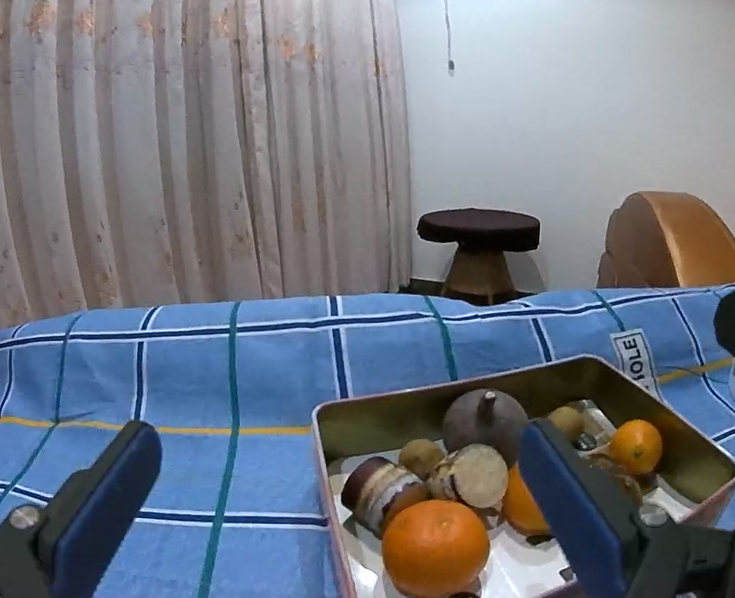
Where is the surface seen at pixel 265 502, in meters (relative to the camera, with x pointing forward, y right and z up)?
(0.218, -0.056, -0.115)

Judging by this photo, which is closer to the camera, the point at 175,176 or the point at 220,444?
the point at 220,444

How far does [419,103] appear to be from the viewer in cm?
234.9

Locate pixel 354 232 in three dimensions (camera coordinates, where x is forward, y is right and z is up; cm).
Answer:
(206.3, -6.3, 31.9)

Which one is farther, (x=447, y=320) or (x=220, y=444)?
(x=447, y=320)

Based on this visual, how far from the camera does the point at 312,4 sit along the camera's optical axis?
1507mm

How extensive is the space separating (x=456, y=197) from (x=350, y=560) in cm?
244.8

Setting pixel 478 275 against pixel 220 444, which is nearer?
pixel 220 444

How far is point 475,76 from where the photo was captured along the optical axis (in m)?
2.164

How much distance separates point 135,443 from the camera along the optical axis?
8.8 cm

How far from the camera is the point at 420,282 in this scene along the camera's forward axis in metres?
2.641

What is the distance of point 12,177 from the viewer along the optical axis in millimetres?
699

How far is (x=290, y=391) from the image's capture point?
0.954ft

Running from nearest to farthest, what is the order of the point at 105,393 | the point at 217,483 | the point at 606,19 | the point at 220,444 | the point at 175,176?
the point at 217,483 → the point at 220,444 → the point at 105,393 → the point at 175,176 → the point at 606,19

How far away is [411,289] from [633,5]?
86.61 inches

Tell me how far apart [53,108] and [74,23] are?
0.261m

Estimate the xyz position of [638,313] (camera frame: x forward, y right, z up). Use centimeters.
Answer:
(31.6, 23.3, -1.2)

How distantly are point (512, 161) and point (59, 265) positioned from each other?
87.64 inches

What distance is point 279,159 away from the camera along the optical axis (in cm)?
148.3

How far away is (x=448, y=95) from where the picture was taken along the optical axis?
2.268 meters

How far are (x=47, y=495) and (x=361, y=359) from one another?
239mm

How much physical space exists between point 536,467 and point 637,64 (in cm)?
254.3

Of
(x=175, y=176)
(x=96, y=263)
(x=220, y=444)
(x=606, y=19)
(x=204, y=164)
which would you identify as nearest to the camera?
(x=220, y=444)
